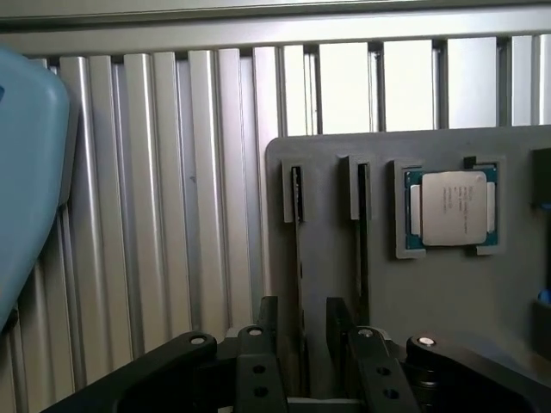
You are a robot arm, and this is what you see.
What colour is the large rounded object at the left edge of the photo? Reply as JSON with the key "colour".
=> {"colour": "light blue"}
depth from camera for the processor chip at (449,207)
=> About 192 mm from the camera.
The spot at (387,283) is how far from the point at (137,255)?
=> Roughly 161 mm.
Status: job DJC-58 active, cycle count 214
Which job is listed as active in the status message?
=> DJC-58
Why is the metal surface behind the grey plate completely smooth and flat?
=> It isn't smooth; the metal surface has ridges and grooves running along it.
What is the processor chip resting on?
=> A grey plate
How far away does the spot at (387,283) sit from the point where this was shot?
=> The camera is 210 mm from the spot at (387,283).
